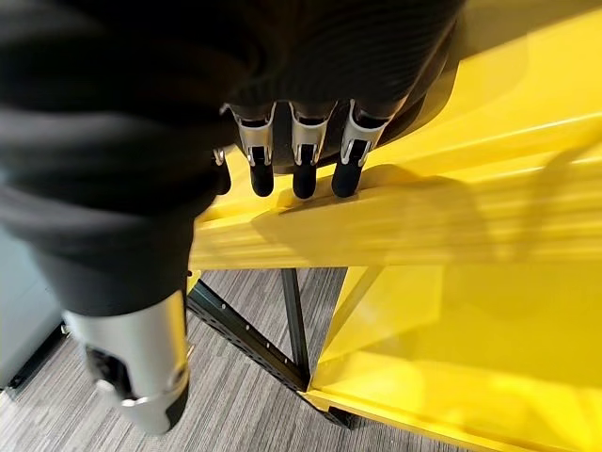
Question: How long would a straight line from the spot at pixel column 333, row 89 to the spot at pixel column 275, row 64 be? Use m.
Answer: About 0.019 m apart.

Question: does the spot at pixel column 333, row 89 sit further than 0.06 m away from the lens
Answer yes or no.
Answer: yes

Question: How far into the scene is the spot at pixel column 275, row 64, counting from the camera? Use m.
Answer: Close to 0.062 m.

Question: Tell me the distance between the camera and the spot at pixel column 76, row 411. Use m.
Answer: 1.154 m.

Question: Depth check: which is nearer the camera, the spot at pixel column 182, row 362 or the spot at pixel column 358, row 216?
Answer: It looks like the spot at pixel column 182, row 362 is nearer.

